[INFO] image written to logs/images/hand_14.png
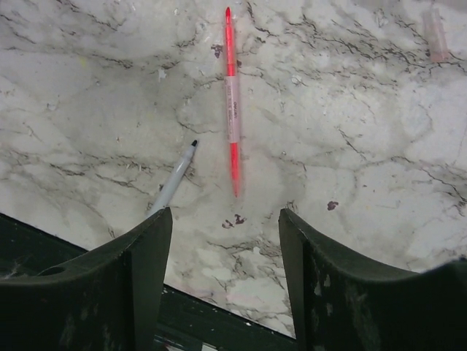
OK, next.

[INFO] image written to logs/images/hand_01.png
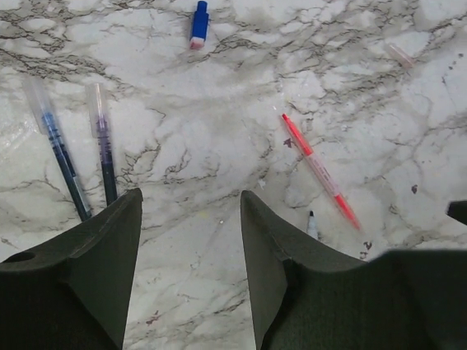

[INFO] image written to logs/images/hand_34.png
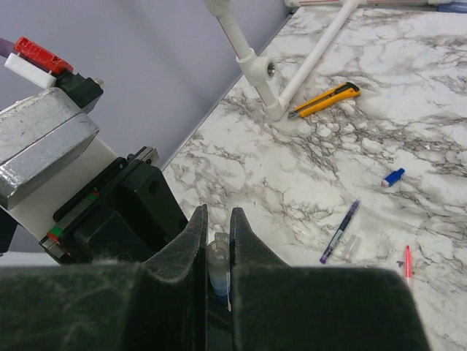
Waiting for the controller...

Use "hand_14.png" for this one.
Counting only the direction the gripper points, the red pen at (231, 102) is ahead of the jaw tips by 100 mm.
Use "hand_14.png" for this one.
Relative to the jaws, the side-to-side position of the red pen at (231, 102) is 3 mm to the right.
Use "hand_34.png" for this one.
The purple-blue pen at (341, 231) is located 348 mm from the end effector's fingertips.
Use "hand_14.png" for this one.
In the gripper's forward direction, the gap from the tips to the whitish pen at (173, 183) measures 67 mm.
